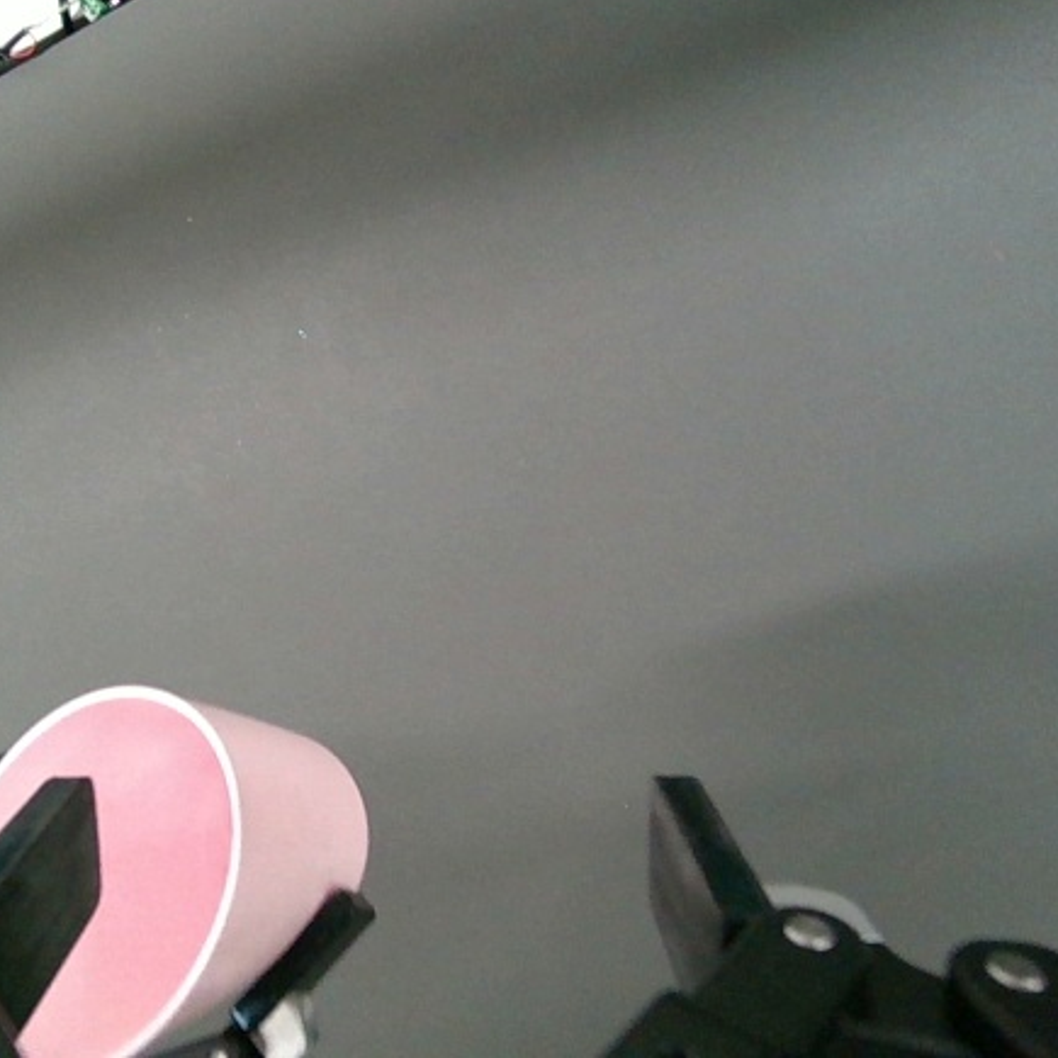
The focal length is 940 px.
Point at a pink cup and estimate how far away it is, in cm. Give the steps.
Position in the image: (273, 828)
Edges: (76, 699), (230, 1000)
Size in the image = sqrt((230 - 76)**2 + (1000 - 699)**2) = 338 px
Physical size ~ 8.1 cm
Depth = focal length * physical size / size in the image = 940 * 8.1 / 338 = 22.5 cm
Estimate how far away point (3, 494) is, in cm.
66.3
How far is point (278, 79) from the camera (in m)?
0.584
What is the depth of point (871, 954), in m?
0.102
